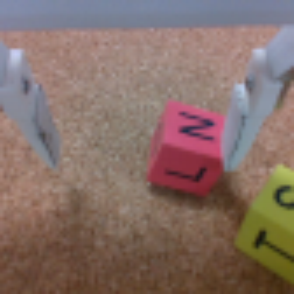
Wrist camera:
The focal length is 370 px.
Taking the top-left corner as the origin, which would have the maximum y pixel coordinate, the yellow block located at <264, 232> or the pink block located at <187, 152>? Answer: the yellow block
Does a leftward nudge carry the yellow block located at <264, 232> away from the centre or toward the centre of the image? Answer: toward the centre
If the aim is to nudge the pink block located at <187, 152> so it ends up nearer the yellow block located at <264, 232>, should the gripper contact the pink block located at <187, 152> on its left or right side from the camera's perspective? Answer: left
